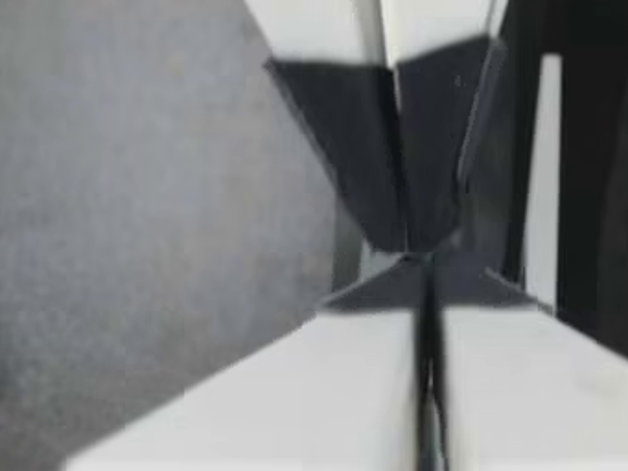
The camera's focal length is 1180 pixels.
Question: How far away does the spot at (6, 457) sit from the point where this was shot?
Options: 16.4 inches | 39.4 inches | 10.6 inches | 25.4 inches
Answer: 16.4 inches

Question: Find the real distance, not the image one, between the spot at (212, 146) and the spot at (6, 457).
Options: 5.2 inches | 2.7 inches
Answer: 5.2 inches

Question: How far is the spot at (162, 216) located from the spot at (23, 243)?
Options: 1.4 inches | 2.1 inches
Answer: 2.1 inches

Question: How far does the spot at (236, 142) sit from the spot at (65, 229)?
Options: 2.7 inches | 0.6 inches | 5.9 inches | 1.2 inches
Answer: 2.7 inches

